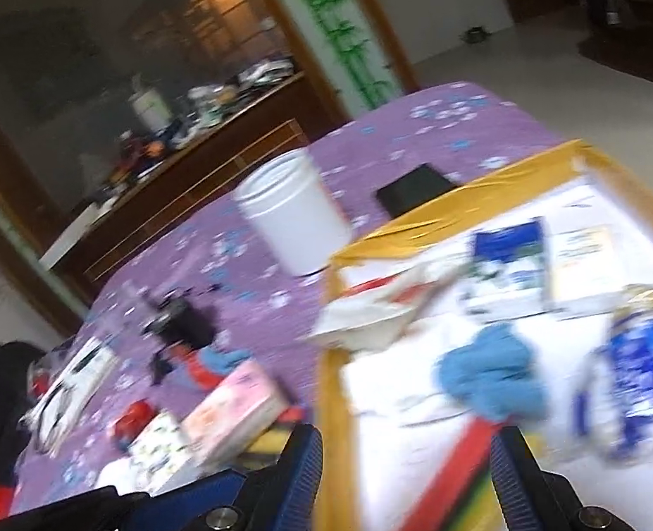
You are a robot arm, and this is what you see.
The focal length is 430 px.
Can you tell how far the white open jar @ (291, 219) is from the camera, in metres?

Roughly 0.420 m

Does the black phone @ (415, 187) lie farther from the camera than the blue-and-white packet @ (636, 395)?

Yes

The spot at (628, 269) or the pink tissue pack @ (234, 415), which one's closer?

The spot at (628, 269)

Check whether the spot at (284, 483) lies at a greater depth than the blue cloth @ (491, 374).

No

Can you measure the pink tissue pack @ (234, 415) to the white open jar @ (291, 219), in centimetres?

Roughly 20.3 cm

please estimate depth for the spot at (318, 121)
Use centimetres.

Roughly 134.3 cm

